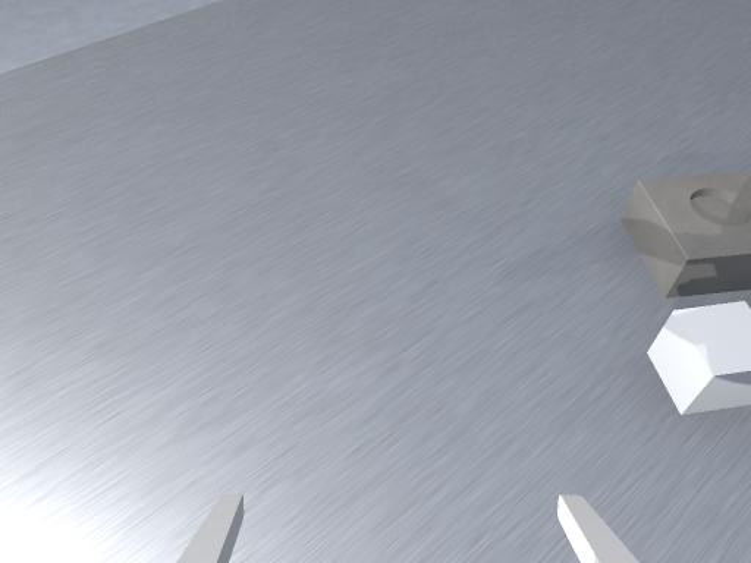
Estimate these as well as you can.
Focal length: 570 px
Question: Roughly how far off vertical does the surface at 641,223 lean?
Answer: about 0°

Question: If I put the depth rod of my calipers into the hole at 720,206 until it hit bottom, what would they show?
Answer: about 6 millimetres

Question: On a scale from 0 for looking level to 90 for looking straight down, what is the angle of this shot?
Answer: about 50°

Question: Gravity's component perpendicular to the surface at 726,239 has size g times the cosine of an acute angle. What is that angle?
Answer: about 0°

